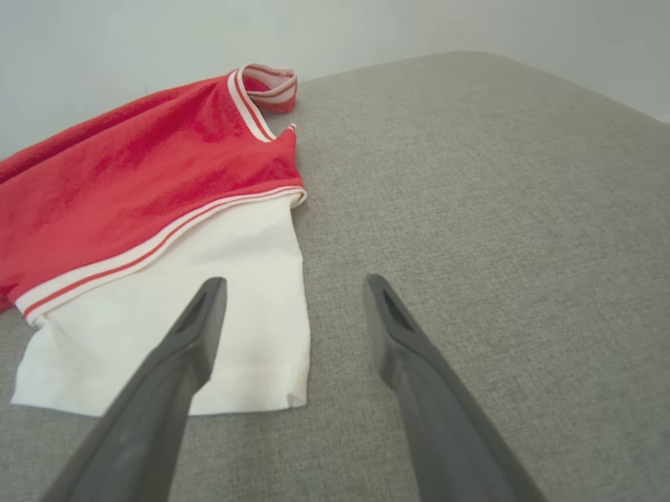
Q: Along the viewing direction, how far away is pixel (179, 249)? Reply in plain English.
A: Seen from the camera, pixel (179, 249) lies at a depth of 18.4 centimetres.
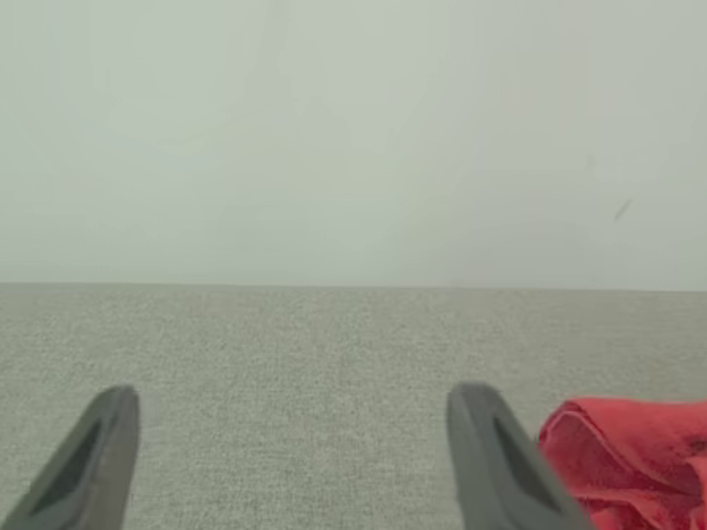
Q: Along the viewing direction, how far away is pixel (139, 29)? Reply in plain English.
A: Seen from the camera, pixel (139, 29) lies at a depth of 56.3 centimetres.
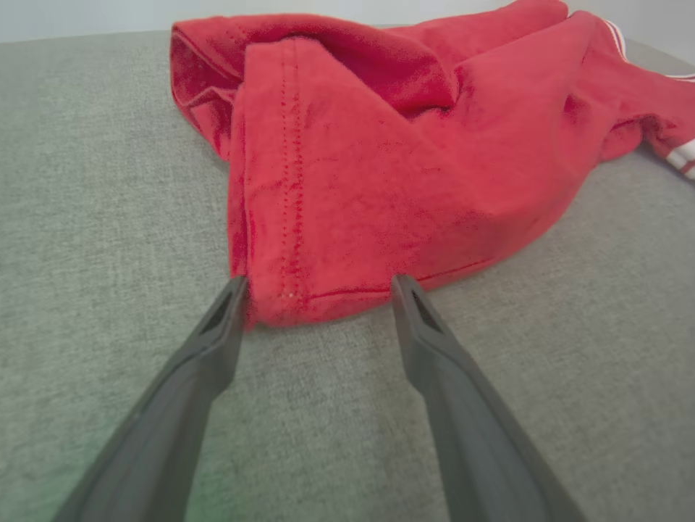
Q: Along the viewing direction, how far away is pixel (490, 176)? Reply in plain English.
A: Seen from the camera, pixel (490, 176) lies at a depth of 14.7 centimetres.
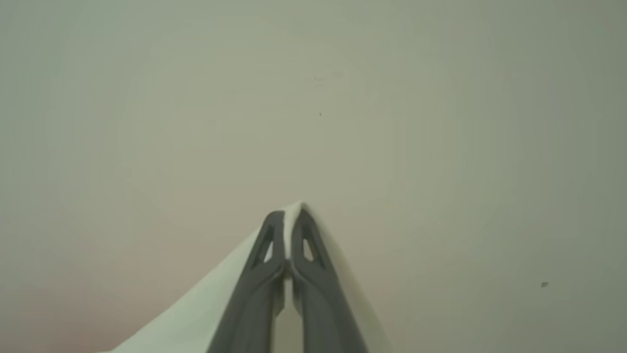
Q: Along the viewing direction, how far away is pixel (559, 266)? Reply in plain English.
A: Seen from the camera, pixel (559, 266) lies at a depth of 26.7 centimetres.
